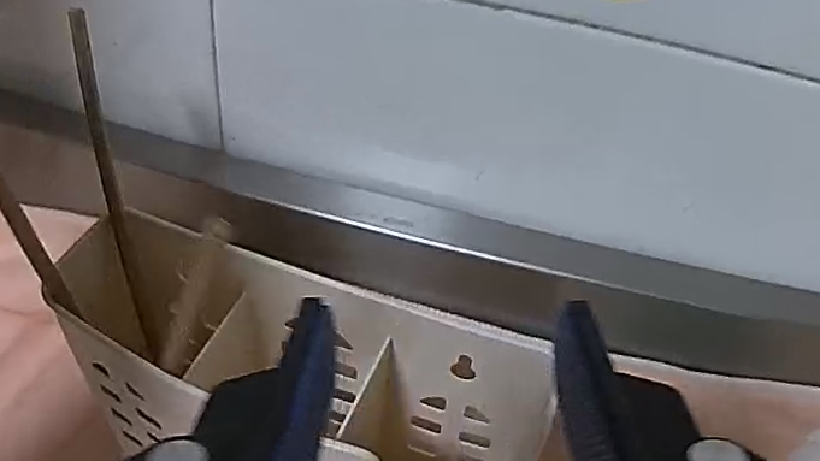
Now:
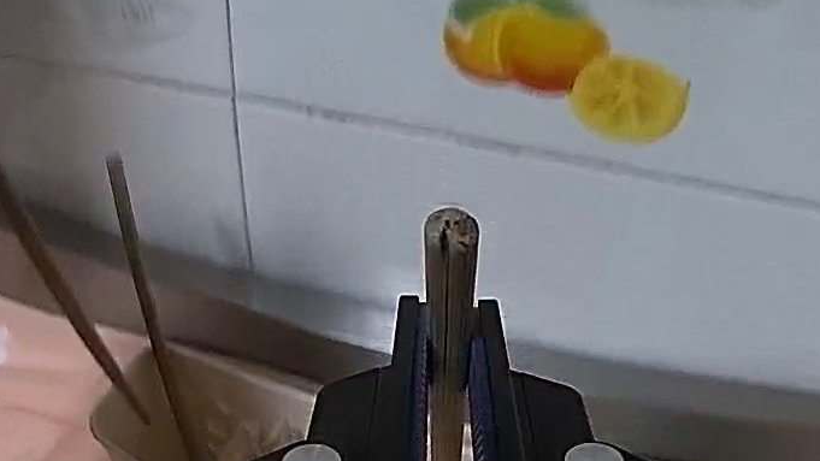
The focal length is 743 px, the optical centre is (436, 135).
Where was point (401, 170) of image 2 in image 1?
[379, 30]
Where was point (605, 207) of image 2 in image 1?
[591, 71]
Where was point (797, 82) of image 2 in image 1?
out of view
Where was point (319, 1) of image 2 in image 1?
out of view
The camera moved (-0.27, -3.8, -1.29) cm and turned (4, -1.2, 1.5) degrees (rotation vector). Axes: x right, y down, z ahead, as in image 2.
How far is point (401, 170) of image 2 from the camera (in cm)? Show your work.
Same point in image 1: (379, 30)
Lens distortion: small
With the camera's turn undone = (379, 30) rotated by (-4, 1.2, -1.5) degrees = (393, 84)
Disparity in y = 84 - 170 = -86 px
Pixels from centre = 84 - 135 = -51 px
Depth = (focal length * move down - pixels from centre * move ahead) / disparity = (743 * (-3.8) - (-51) * (-1.29)) / (-86) = (-2823.4 - 65.79) / (-86) = -2889.19 / (-86) = 33.6 cm
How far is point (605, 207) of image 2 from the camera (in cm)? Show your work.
Same point in image 1: (591, 71)
Lens distortion: small
With the camera's turn undone = (591, 71) rotated by (-4, 1.2, -1.5) degrees = (606, 119)
Disparity in y = 119 - 207 = -88 px
Pixels from centre = 119 - 135 = -16 px
Depth = (focal length * move down - pixels from centre * move ahead) / disparity = (743 * (-3.8) - (-16) * (-1.29)) / (-88) = (-2823.4 - 20.64) / (-88) = -2844.04 / (-88) = 32.3 cm
